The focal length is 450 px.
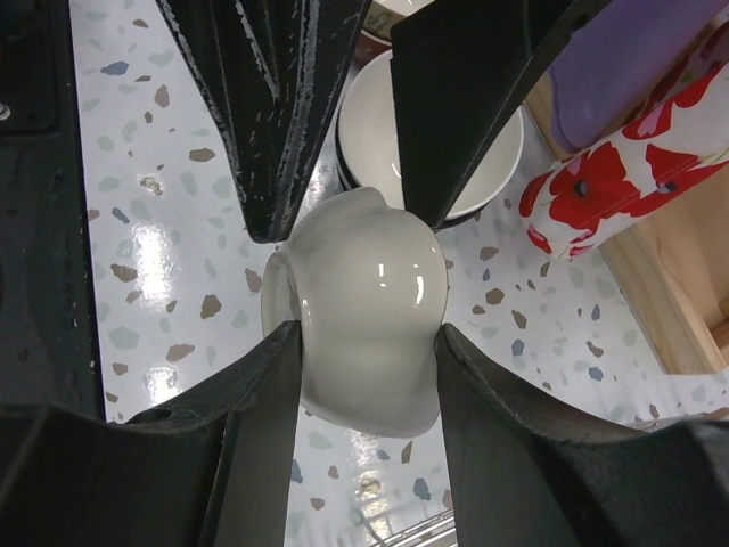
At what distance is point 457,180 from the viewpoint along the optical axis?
0.496ft

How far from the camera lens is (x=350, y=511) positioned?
13.33 inches

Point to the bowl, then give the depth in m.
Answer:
[366,309], 0.137 m

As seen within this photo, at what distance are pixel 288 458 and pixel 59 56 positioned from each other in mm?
401

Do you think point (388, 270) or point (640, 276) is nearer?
point (388, 270)

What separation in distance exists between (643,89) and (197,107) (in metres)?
0.335

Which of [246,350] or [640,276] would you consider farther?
[640,276]

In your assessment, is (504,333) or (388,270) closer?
(388,270)

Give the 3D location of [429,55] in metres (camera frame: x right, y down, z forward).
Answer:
(0.019, -0.076, 0.151)

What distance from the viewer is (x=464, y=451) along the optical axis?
0.328 ft

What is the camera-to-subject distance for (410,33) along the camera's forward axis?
0.155m

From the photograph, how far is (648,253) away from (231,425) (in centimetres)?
41.4

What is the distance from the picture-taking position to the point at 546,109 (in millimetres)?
431

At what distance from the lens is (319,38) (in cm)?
8.6

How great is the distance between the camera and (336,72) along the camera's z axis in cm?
9.3

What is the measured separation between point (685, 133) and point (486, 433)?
0.211 metres

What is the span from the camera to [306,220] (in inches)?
6.41

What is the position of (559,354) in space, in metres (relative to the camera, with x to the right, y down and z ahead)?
(0.169, 0.068, 0.405)
